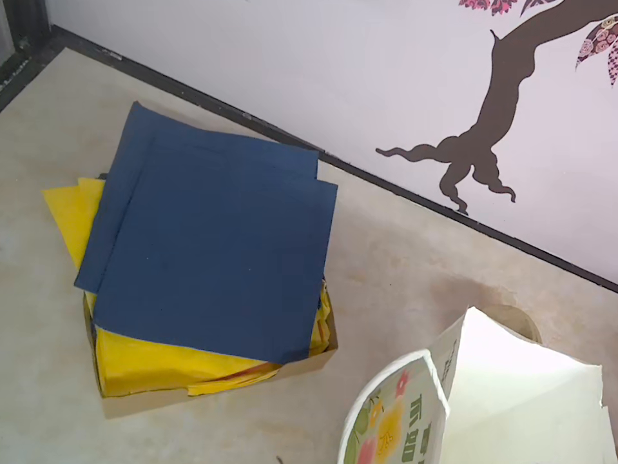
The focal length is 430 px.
Tell me if pixel (x=491, y=20) is beyond 30 cm from the camera.
Yes.
How much more remote from the camera is pixel (x=189, y=50) than pixel (x=124, y=179) (centimetres)? Digits only.
16.0
So how far is the shallow box @ (x=303, y=367) from pixel (x=189, y=50) (centimetres)? Digits only.
42.2
At what distance from the camera does the shallow box @ (x=303, y=367) appear (centimetres)? Digits only.
46.7
